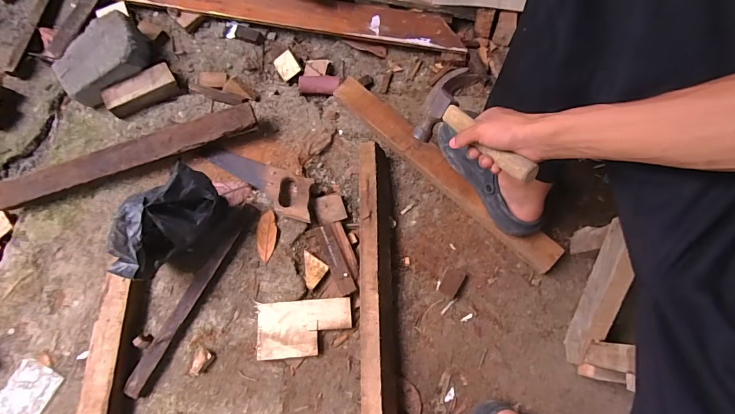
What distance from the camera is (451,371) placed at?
704 mm

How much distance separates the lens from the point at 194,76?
0.906 metres

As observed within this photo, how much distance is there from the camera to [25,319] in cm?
75.2

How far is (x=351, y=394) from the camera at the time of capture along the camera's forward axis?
0.694 metres

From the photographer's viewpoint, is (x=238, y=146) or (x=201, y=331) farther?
(x=238, y=146)

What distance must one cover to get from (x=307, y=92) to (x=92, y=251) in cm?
56.6

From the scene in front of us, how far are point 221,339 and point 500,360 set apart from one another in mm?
533

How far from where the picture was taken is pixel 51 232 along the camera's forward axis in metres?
0.805

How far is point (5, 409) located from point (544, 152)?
1017 millimetres

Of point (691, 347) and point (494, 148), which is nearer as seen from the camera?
point (691, 347)

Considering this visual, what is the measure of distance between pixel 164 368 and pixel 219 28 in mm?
776

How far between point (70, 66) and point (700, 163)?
1.111 meters

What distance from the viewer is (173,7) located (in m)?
0.916

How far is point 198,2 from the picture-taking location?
2.981 feet

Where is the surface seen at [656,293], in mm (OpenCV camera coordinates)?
(297, 88, 382)

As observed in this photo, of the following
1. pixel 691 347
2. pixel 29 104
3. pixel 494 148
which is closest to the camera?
pixel 691 347

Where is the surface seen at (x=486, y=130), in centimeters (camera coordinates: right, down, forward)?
(14.6, -9.5, 46.3)

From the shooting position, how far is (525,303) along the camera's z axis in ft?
2.386

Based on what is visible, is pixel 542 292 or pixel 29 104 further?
pixel 29 104

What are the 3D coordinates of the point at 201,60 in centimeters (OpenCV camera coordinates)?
(-40.2, -35.2, 91.8)

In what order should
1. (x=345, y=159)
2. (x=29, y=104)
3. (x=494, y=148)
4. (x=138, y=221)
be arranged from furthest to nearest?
(x=29, y=104)
(x=345, y=159)
(x=138, y=221)
(x=494, y=148)

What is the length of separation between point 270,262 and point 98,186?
423mm

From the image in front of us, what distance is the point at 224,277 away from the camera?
76.0 centimetres
